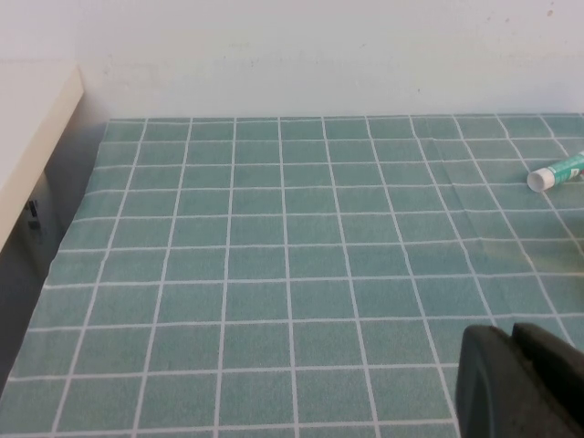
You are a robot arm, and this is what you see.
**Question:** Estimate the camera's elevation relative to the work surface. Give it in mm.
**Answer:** 304 mm

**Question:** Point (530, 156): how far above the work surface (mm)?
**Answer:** 0 mm

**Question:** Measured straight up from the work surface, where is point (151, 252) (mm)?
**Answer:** 0 mm

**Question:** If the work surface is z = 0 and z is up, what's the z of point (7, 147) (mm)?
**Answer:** 57 mm

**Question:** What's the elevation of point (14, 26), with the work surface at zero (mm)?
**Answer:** 97 mm

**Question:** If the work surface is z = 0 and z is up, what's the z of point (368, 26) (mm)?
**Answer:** 97 mm

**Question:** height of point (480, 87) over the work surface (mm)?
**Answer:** 30 mm

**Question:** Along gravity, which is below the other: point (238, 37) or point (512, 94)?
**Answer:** point (512, 94)

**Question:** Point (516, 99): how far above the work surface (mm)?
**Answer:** 16 mm

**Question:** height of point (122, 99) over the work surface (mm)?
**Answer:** 20 mm

